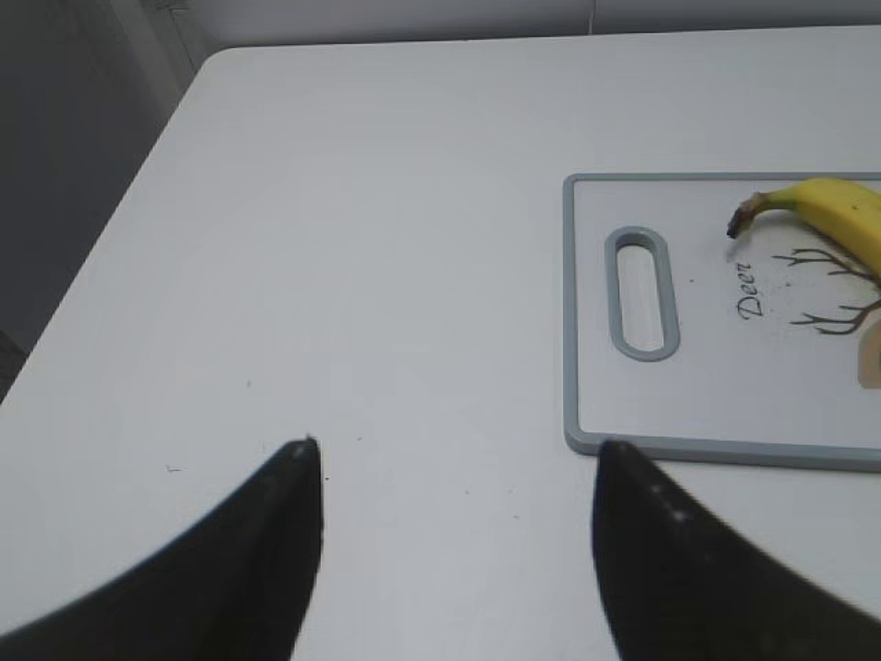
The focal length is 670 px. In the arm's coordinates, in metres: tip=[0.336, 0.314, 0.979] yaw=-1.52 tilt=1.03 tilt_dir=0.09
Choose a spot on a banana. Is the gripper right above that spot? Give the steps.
Banana: pixel (843, 210)
Where the gripper would land: below the image
Gap right in the image ≈ 0.231 m
Gap up in the image ≈ 0.263 m
Image right, in the arm's axes = (cos(yaw), sin(yaw)) = (cos(-1.52), sin(-1.52)) = (0.051, -0.999)
Image up, in the arm's axes = (-sin(yaw), cos(yaw)) = (0.999, 0.051)
Move = gap right · image right + gap up · image up = 0.231 · (0.051, -0.999) + 0.263 · (0.999, 0.051) = (0.275, -0.217) m
Goal = tip + move = (0.336, 0.314) + (0.275, -0.217) = (0.611, 0.097) m
Distance to move = √(0.275² + (-0.217)²) = 0.350 m
Lined up (within 0.02 m)? 0.350 ≥ 0.02, so no
